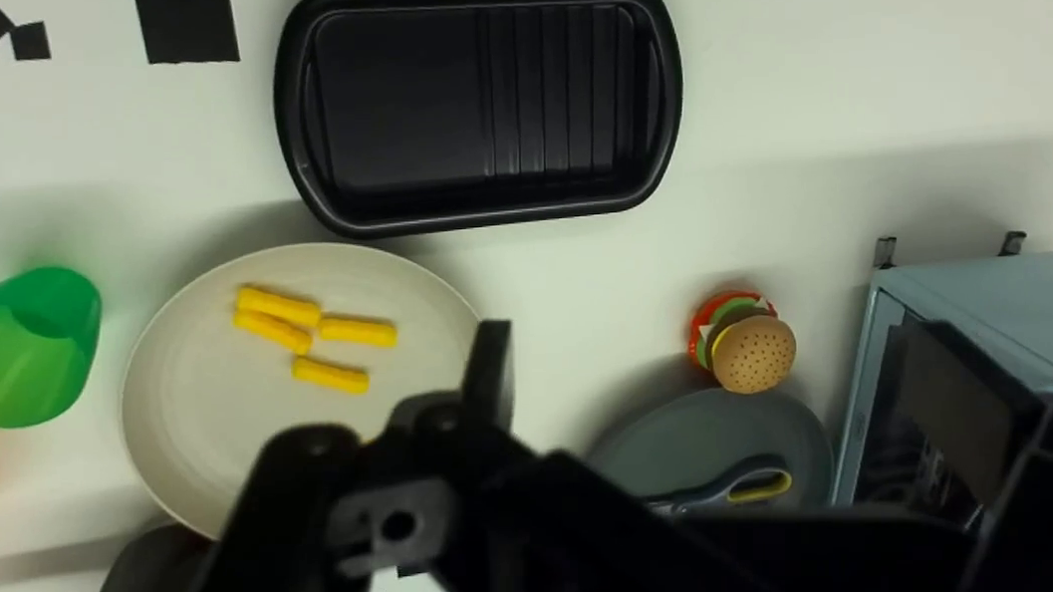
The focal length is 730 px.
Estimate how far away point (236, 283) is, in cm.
47.4
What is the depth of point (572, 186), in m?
0.50
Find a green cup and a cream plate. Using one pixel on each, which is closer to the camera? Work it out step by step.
Green cup: at (8, 360), depth ≈ 42.6 cm
Cream plate: at (213, 447), depth ≈ 51.9 cm
Depths: 42.6 < 51.9
Closer: green cup
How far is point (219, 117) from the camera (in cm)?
43.9
